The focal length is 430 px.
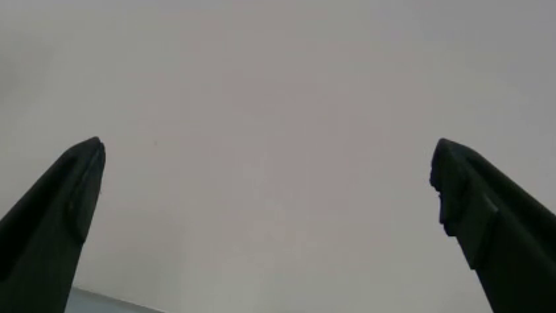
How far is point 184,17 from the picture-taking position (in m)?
0.422

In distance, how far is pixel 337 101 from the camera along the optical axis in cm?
36.4

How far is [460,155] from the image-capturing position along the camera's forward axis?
4.52 inches

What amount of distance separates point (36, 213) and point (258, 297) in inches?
7.93

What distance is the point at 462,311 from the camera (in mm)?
269

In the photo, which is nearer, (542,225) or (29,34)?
(542,225)

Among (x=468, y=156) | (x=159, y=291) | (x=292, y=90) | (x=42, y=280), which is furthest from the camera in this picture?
(x=292, y=90)

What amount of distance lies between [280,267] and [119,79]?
0.714ft

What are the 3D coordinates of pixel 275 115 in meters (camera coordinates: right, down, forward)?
(-0.003, -0.033, 0.352)

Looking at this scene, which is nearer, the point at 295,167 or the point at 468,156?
the point at 468,156

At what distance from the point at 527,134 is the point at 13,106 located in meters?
0.420

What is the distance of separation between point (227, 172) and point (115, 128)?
0.101m

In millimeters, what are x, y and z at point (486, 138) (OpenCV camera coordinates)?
(160, -14, 348)

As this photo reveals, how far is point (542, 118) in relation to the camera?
362mm

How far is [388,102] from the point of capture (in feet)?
1.197

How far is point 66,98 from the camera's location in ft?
1.167

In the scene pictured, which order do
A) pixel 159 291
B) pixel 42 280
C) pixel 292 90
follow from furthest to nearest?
1. pixel 292 90
2. pixel 159 291
3. pixel 42 280

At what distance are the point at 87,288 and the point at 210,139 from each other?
5.46 inches

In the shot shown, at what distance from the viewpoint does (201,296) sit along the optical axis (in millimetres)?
266

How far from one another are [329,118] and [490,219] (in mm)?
260

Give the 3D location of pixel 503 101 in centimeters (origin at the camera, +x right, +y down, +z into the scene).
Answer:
(18.4, -4.6, 37.1)

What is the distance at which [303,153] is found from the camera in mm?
331
